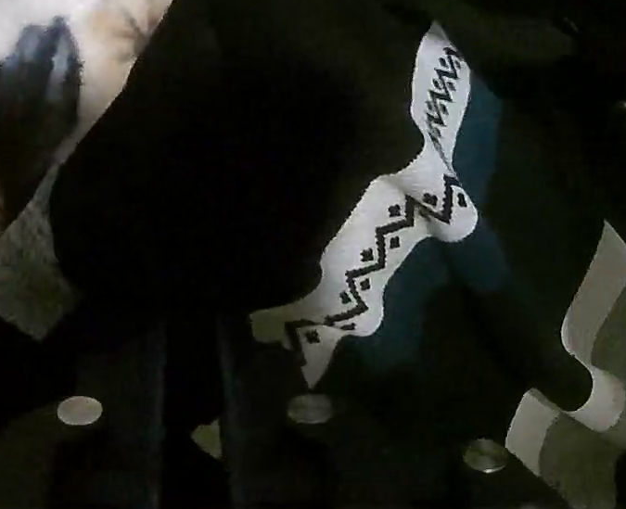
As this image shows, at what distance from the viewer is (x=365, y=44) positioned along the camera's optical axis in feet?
0.427

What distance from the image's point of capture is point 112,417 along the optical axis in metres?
0.084

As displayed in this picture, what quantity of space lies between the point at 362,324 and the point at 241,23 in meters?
0.079

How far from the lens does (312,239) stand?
0.437 feet

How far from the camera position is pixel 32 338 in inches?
4.30

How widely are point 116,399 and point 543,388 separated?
149mm

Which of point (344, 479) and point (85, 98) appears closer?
point (344, 479)

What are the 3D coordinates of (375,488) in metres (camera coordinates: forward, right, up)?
(0.075, 0.010, -0.033)

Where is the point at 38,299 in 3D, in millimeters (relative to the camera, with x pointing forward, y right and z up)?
(110, -57, -11)

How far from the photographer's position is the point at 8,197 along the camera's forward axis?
0.385ft

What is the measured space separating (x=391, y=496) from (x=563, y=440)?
147 millimetres

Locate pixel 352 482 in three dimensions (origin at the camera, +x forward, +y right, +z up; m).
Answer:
(0.076, 0.007, -0.032)

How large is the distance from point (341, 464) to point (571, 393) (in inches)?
5.64

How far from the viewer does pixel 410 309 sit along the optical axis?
152 mm

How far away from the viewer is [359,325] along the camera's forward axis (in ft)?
0.470

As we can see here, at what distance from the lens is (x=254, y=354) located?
0.105m

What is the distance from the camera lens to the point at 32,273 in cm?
11.0

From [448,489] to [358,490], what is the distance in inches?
0.52

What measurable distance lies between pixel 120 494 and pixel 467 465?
1.94 inches
